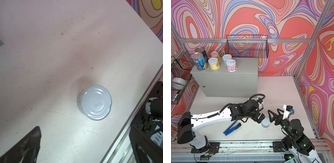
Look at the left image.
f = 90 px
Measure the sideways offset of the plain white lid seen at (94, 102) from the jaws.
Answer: 0.9 inches to the right
